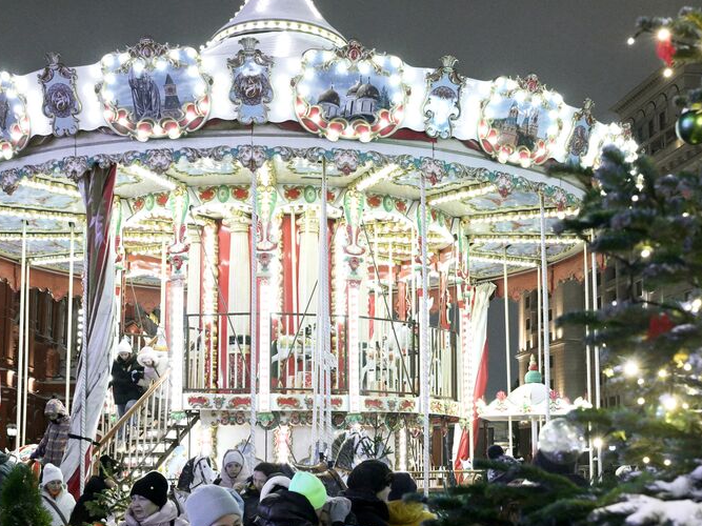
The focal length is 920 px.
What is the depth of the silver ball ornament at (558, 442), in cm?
269.9
